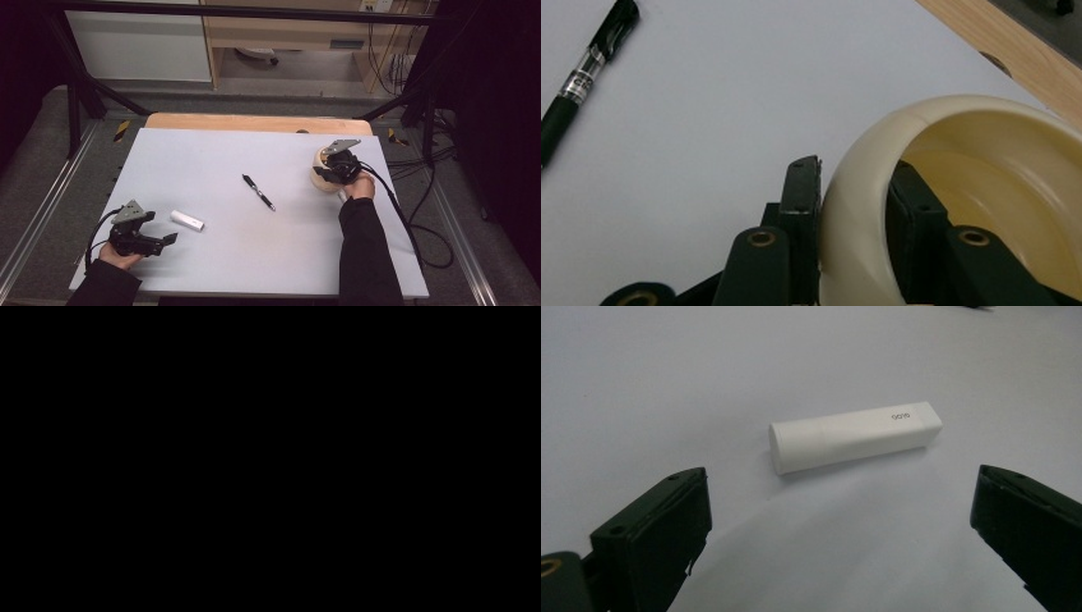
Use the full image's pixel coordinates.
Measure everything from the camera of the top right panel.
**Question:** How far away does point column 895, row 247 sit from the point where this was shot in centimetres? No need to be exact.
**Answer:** 8

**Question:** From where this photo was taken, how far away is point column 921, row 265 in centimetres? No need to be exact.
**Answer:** 7

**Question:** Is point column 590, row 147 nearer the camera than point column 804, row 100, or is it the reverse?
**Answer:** point column 590, row 147

